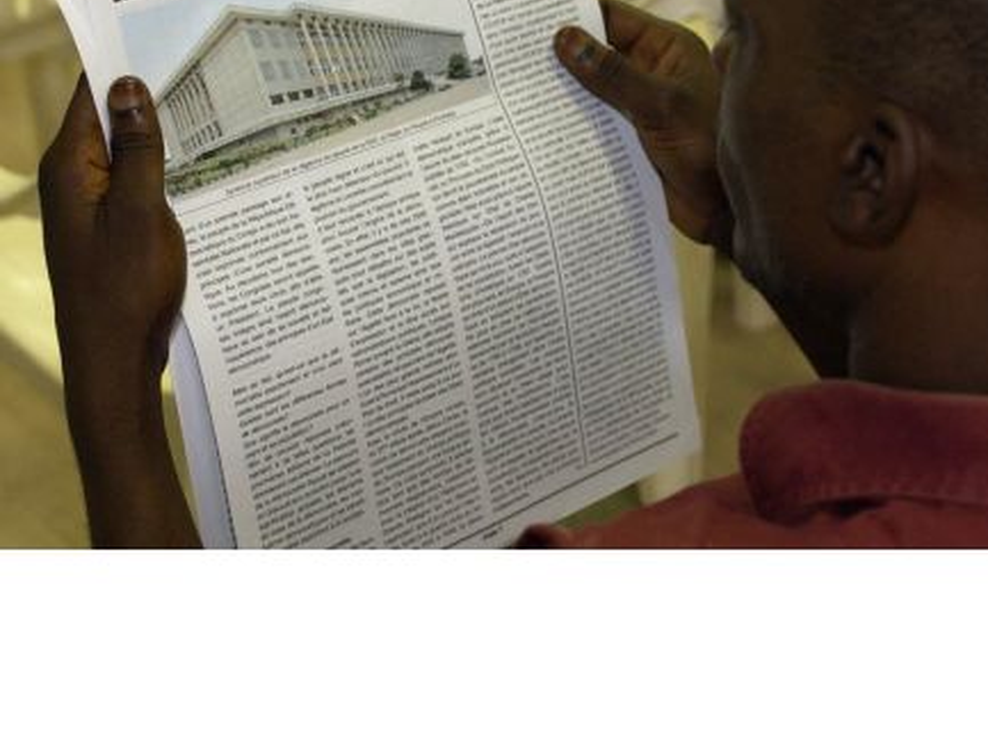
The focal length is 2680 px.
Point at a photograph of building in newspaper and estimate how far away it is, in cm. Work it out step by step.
Position in the image: (302, 60)
Opposite edges: (156, 96), (471, 23)
Apparent size = sqrt((471 - 156)**2 + (96 - 23)**2) = 323 px
Physical size ~ 16.2 cm
Depth = focal length * physical size / apparent size = 2680 * 16.2 / 323 = 134.4 cm
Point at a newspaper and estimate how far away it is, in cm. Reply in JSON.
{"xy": [379, 149], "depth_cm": 136.6}
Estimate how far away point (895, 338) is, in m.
1.21
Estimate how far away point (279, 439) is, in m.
1.34
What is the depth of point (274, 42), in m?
1.34
